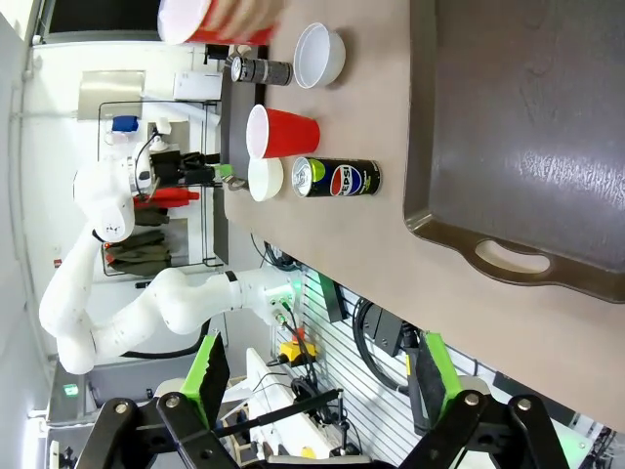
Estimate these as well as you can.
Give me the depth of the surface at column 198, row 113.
4.38 meters

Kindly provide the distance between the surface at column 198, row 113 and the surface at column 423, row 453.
4.93 meters

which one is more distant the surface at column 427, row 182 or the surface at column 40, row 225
the surface at column 40, row 225

